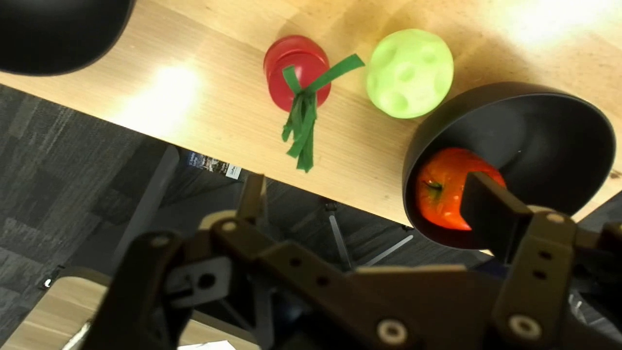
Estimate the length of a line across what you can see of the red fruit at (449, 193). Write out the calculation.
Physical size ≈ 7.2 cm
Endpoints: (428, 220), (479, 157)
Apparent size = √((479 - 428)² + (220 - 157)²) = 81 px
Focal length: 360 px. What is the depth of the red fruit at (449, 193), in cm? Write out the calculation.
Distance = focal length · physical size / apparent size = 360 · 7.2 / 81 = 32.0 cm
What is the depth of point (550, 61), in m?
0.303
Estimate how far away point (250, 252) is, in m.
0.097
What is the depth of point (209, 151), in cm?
35.7
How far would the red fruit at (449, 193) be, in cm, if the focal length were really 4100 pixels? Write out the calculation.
Distance = focal length · physical size / apparent size = 4100 · 7.2 / 81 = 364.4 cm
